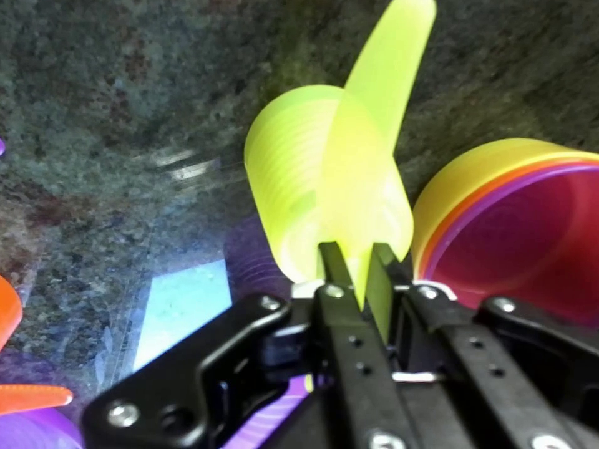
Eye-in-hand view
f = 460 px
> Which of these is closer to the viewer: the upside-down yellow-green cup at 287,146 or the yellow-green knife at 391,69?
The yellow-green knife is closer to the camera.
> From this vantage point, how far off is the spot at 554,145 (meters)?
Estimated at 0.239 m.
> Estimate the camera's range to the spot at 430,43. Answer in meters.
Approximately 0.226 m.
